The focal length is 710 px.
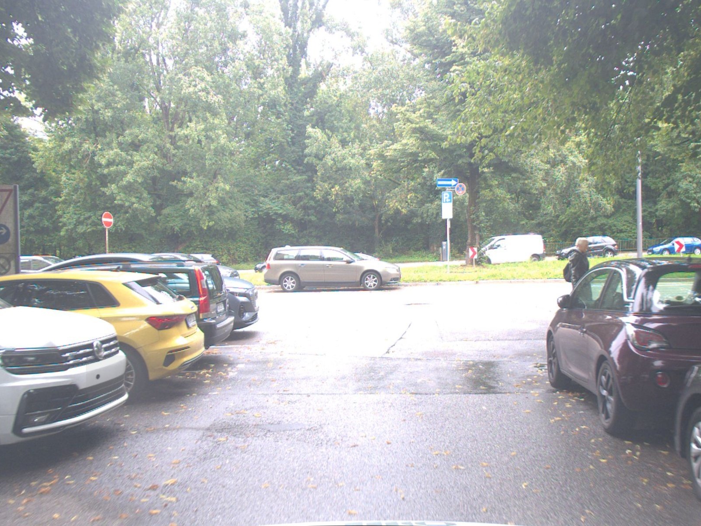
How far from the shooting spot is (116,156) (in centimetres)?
5470

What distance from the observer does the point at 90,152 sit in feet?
179

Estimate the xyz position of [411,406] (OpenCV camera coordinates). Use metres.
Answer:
(0.64, 1.42, 7.38)

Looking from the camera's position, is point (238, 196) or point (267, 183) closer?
point (238, 196)

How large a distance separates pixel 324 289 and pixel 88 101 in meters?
15.1

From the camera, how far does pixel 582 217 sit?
66.6 metres

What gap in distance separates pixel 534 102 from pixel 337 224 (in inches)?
2044

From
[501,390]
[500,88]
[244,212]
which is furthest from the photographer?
[244,212]

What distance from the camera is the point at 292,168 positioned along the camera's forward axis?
6454cm

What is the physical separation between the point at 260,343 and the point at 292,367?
8.65 feet

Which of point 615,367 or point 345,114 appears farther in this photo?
point 345,114

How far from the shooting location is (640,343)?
5762 mm

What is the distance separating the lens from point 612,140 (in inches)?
549

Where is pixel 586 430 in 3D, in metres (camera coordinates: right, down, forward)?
(2.07, 1.40, 6.17)

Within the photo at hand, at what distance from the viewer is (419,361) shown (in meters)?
10.3

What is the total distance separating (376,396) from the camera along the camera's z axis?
7.99 meters

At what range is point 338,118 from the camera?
6218 centimetres

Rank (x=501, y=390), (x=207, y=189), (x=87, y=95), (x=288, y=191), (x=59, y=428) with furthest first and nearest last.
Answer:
(x=288, y=191) → (x=207, y=189) → (x=87, y=95) → (x=501, y=390) → (x=59, y=428)

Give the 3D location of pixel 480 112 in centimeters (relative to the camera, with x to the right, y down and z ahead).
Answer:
(251, -277, 1361)

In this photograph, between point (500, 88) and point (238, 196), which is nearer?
point (500, 88)

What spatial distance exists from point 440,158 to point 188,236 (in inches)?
1229

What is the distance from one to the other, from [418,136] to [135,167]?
29.6 metres

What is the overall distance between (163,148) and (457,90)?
5321 cm
